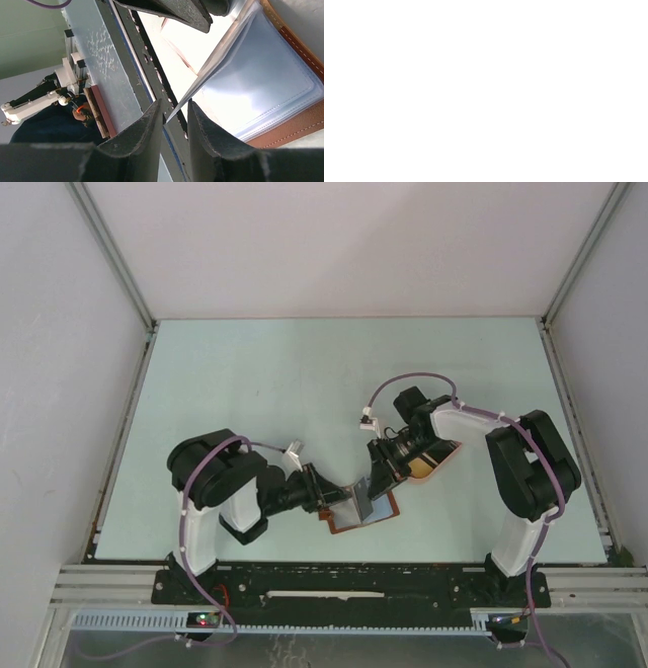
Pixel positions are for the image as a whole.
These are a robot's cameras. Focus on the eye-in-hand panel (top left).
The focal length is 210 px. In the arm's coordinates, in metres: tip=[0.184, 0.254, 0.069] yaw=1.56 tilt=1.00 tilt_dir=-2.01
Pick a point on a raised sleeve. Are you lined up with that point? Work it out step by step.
Raised sleeve: pixel (213, 63)
Where the gripper would land if lowered vertically: (224, 82)
Gap right in the picture: about -0.012 m
Gap up in the picture: about 0.014 m
Picture right, in the arm's axes = (cos(yaw), sin(yaw)) = (cos(1.56), sin(1.56)) = (0.011, 1.000)
Picture up, in the arm's axes = (-sin(yaw), cos(yaw)) = (-1.000, 0.011)
Move = gap right * picture right + gap up * picture up = -0.012 * (0.011, 1.000) + 0.014 * (-1.000, 0.011) = (-0.014, -0.012) m
Target = tip + move = (0.184, 0.254) + (-0.014, -0.012) = (0.170, 0.242) m
Distance to move = sqrt((-0.014)^2 + (-0.012)^2) = 0.018 m
Lined up (within 0.02 m)? 0.018 < 0.02, so yes
